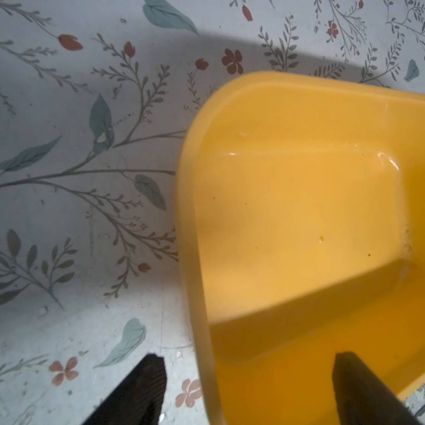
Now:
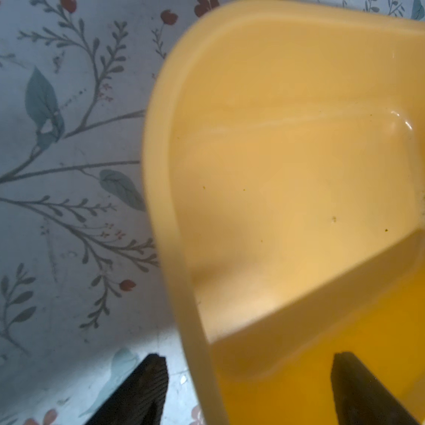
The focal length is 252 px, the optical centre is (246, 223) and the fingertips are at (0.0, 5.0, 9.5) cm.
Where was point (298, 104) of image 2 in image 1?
[297, 140]
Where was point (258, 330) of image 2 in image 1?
[246, 323]
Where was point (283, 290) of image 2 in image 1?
[271, 293]
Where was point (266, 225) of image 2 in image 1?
[262, 234]
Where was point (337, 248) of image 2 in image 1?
[322, 264]
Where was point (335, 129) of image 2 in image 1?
[331, 163]
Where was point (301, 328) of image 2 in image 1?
[283, 328]
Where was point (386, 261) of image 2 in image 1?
[366, 282]
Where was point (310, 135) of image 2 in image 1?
[306, 165]
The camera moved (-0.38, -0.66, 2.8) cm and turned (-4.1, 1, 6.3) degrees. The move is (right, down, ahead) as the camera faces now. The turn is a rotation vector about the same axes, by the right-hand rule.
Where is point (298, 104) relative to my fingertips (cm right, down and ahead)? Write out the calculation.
Match in image 1: (297, 140)
Lens distortion: small
With the camera's turn undone = (297, 140) rotated by (4.1, -1, -6.3) degrees = (283, 115)
Parallax in x = 283 - 298 = -15 px
Pixels from centre = 283 - 246 = 37 px
Depth = (focal length × move right - pixels from centre × move ahead) / parallax = (252 × (-0.38) - 37 × 2.8) / (-15) = (-95.76 - 103.6) / (-15) = -199.36 / (-15) = 13.3 cm
Right of the camera ≈ 2.7 cm
Down from the camera ≈ -5.9 cm
Offset = (right, down, depth) - fingertips = (2.7, -5.9, 13.3) - (0.0, 5.0, 9.5) = (2.7, -10.9, 3.8) cm
Would closing now pinch that exact spot? no
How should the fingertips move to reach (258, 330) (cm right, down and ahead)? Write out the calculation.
Match in image 1: (246, 323)
Lens distortion: small
With the camera's turn undone = (246, 323) rotated by (4.1, -1, -6.3) degrees = (251, 302)
Parallax in y = 302 - 330 = -28 px
Pixels from centre = 302 - 223 = 79 px
Depth = (focal length × move down - pixels from centre × move ahead) / parallax = (252 × (-0.66) - 79 × 2.8) / (-28) = (-166.32 - 221.2) / (-28) = -387.52 / (-28) = 13.8 cm
Right of the camera ≈ 0.7 cm
Down from the camera ≈ 5.5 cm
Offset = (right, down, depth) - fingertips = (0.7, 5.5, 13.8) - (0.0, 5.0, 9.5) = (0.7, 0.5, 4.3) cm
Would closing now pinch that exact spot? no
